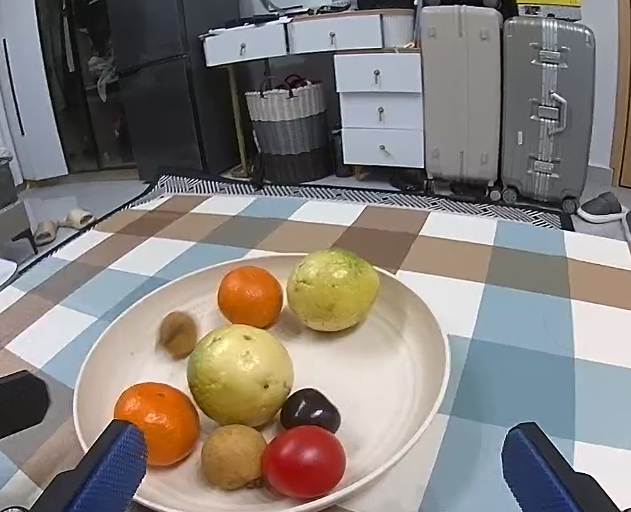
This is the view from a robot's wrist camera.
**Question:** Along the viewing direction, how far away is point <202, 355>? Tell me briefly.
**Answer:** The depth is 0.19 metres.

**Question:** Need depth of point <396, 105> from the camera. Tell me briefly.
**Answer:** 1.76 metres or so.

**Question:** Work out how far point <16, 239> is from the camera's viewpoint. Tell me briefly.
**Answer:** 1.61 metres or so.

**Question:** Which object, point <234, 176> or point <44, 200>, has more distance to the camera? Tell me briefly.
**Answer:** The farther one is point <44, 200>.

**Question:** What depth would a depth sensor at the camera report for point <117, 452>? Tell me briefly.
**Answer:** It's roughly 0.09 metres from the lens.

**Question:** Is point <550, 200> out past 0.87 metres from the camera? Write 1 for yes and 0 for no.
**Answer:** 1

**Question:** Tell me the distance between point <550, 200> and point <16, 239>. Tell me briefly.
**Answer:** I get 2.29 metres.

